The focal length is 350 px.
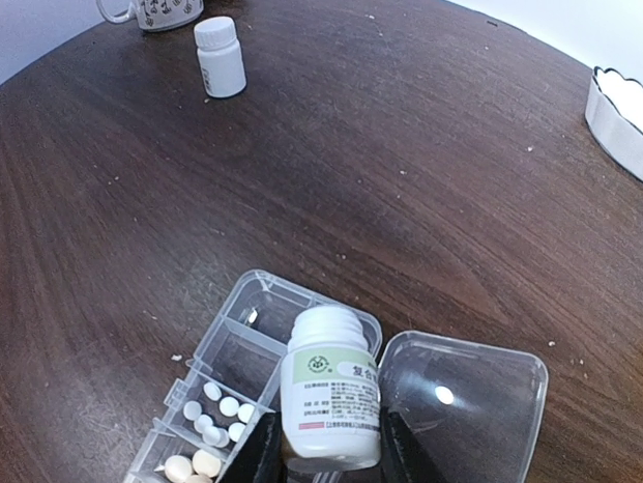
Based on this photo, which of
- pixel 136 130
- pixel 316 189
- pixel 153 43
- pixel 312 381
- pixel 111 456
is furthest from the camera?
pixel 153 43

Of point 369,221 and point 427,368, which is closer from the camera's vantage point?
point 427,368

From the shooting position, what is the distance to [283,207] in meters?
0.191

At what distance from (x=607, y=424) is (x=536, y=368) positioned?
0.056 metres

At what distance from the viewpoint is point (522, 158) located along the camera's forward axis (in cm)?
22.1

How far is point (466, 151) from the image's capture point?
221 millimetres

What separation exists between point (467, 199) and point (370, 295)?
0.089 m

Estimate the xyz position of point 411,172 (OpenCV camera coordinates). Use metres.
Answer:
(0.055, -0.042, 0.208)

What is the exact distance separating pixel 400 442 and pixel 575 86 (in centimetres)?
41.5

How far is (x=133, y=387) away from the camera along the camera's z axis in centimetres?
13.5

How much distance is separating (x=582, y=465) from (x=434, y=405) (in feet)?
0.287

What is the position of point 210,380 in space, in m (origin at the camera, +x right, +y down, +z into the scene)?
(-0.045, 0.057, 0.131)

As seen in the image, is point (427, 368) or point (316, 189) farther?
point (316, 189)

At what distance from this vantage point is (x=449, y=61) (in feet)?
0.973

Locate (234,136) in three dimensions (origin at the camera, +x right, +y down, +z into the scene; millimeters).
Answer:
(-59, -71, 225)

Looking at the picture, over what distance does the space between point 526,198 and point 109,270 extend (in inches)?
9.99

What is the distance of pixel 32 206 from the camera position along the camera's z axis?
19.3 cm

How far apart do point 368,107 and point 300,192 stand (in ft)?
0.318

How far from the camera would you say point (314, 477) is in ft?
0.378

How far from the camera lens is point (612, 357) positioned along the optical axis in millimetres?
139

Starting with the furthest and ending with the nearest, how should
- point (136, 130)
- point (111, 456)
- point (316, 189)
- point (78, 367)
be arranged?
1. point (136, 130)
2. point (316, 189)
3. point (78, 367)
4. point (111, 456)

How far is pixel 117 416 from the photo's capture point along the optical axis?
126mm
